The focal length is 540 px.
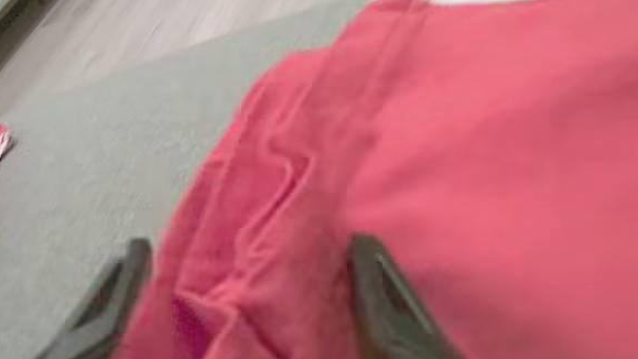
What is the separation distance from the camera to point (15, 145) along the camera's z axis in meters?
0.401

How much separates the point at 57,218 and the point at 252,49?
0.154 metres

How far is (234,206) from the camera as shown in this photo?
0.131 m

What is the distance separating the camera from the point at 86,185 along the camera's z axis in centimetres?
29.9

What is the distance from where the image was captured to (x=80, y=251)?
9.89 inches

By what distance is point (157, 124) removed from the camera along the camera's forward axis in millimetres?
317

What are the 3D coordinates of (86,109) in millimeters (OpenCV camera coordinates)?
(-172, -52, 388)

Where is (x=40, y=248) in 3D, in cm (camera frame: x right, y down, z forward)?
(-14.9, 3.7, 27.3)

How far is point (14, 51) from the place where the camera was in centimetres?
195.3

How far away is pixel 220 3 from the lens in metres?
1.329

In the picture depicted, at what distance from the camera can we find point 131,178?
0.925ft

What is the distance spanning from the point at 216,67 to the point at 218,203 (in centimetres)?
22.8

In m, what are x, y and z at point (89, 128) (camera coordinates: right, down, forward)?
(-0.157, -0.036, 0.357)

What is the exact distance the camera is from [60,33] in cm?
182.8
